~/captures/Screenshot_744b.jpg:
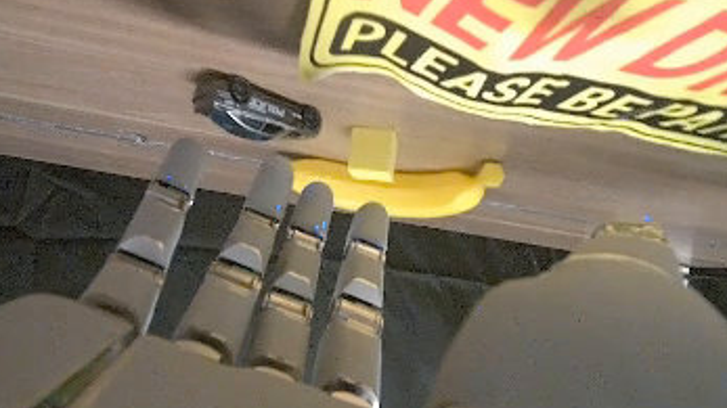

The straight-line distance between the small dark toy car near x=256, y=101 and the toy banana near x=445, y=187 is 17.7 cm.
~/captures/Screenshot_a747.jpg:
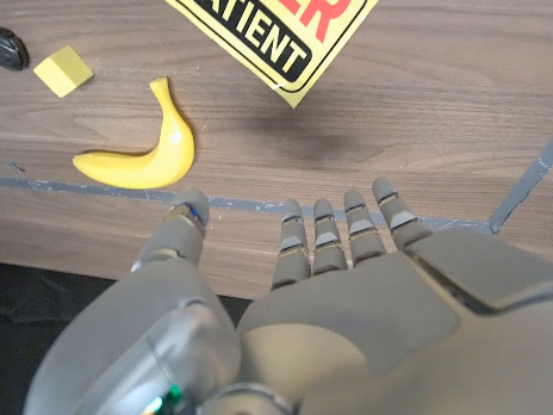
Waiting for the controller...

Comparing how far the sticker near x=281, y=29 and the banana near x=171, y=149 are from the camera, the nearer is the sticker.
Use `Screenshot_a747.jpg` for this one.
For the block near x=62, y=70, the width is 3.5 cm.
